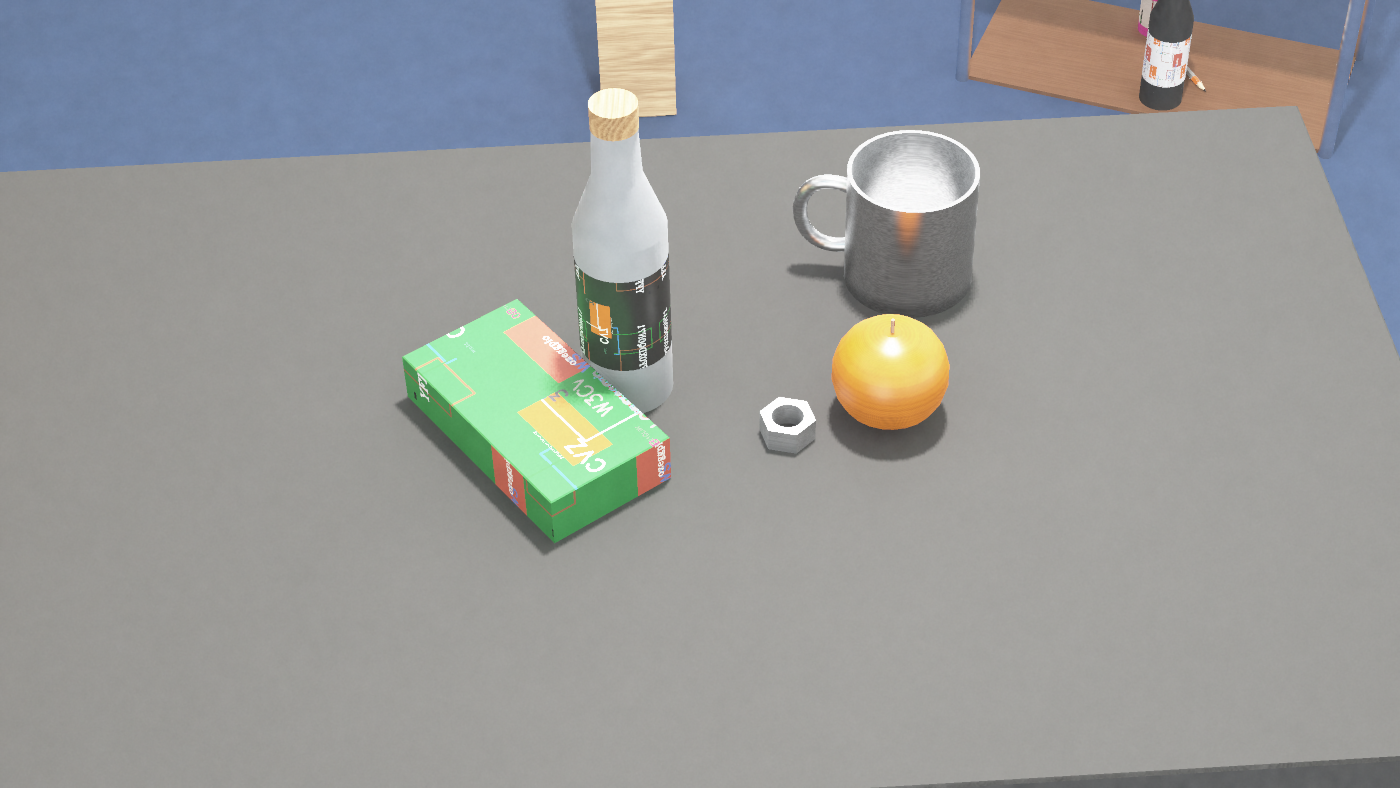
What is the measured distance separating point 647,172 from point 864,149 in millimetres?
199

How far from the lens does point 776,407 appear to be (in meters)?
1.509

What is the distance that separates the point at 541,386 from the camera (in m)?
1.498

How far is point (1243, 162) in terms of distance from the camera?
5.613 ft

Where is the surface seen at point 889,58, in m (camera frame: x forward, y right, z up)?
(3.394, 0.276, 0.488)

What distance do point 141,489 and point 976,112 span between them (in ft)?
6.590

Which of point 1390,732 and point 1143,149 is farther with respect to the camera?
point 1143,149

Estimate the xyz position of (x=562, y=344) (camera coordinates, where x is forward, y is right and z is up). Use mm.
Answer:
(1526, -90, 32)

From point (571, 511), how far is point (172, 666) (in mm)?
256

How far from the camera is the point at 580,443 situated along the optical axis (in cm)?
146.0

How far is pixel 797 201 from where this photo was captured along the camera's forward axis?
1592 mm

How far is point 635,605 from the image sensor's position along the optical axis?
1.412 meters

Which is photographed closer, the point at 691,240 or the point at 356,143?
the point at 691,240

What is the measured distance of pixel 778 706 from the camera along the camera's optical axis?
135.4cm

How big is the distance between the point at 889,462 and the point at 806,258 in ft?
0.680

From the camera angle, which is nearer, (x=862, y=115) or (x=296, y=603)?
(x=296, y=603)

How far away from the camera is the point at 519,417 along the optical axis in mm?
1478

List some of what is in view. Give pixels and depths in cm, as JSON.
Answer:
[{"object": "bottle", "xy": [623, 260], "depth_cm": 143.9}, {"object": "mug", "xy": [899, 241], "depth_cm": 155.0}]
